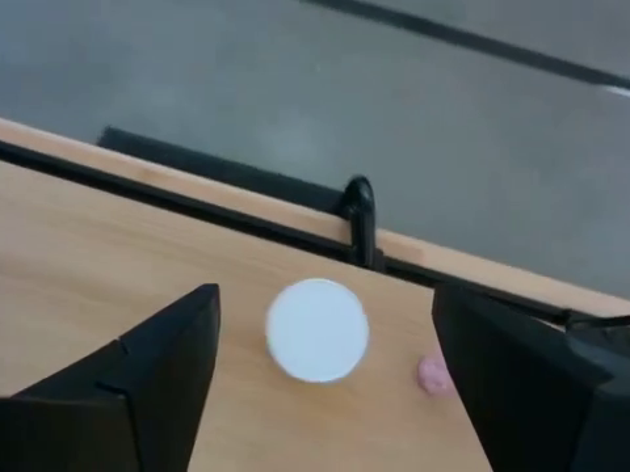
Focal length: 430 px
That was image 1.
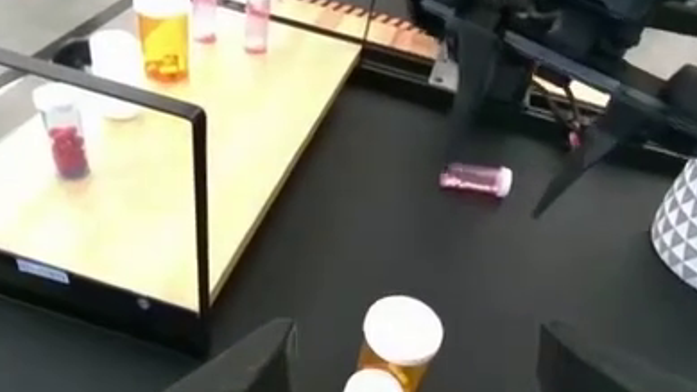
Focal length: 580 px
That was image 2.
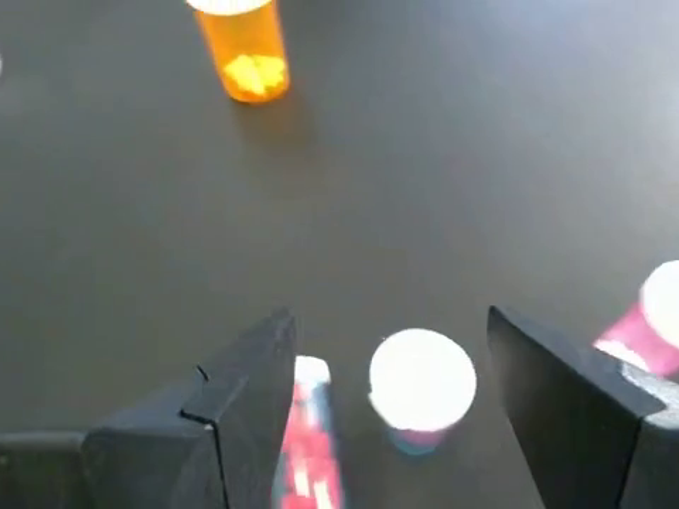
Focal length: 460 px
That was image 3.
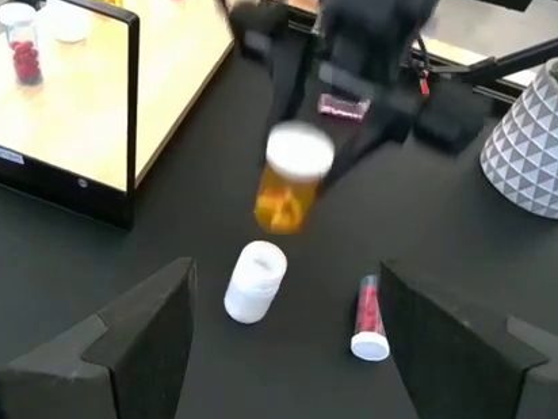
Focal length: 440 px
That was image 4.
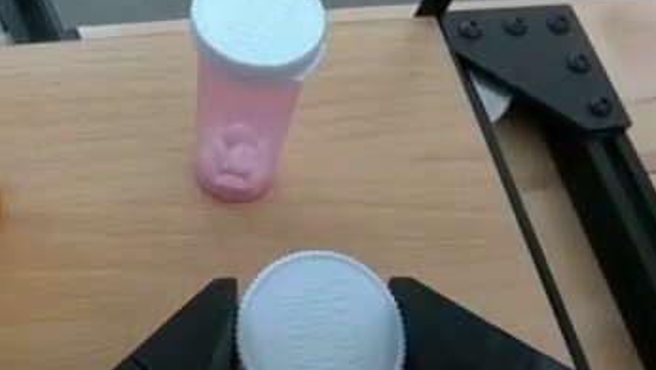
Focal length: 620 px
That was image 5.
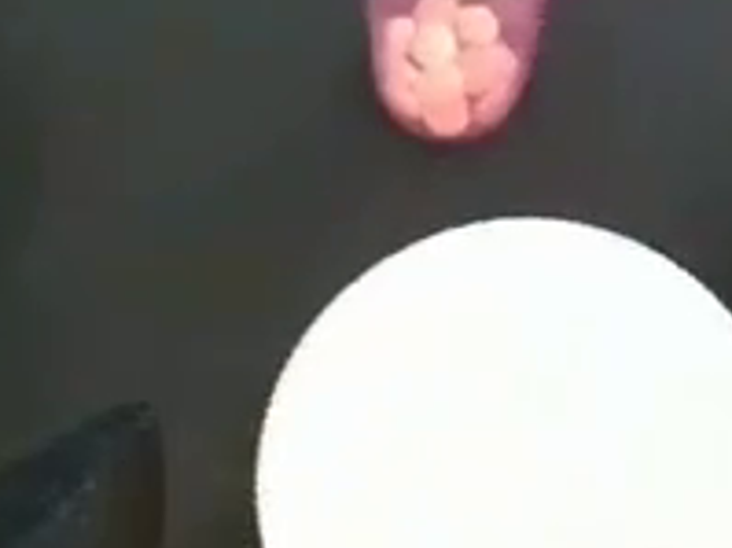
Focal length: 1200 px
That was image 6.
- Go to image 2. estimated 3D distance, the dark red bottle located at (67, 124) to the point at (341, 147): 25.4 cm
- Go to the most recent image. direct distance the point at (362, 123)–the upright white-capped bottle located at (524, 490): 8.5 cm
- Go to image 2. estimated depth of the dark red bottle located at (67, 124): 39.0 cm
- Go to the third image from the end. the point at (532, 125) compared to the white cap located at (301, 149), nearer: the white cap located at (301, 149)
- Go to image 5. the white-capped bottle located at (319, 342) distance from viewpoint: 9.3 cm
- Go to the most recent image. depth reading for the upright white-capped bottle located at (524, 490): 10.1 cm
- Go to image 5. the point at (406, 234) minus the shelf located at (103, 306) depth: 2.8 cm
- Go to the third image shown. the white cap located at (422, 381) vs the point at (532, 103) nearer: the white cap located at (422, 381)
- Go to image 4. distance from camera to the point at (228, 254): 36.2 cm
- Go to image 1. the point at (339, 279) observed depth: 26.3 cm
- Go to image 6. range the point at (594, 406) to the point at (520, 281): 1.3 cm
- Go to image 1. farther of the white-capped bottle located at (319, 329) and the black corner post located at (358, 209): the black corner post
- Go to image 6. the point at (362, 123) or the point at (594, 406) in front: the point at (594, 406)
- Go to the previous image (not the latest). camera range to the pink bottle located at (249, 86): 12.0 cm
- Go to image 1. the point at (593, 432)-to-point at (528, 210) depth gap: 124.3 cm
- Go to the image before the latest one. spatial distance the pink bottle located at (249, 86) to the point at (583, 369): 12.7 cm
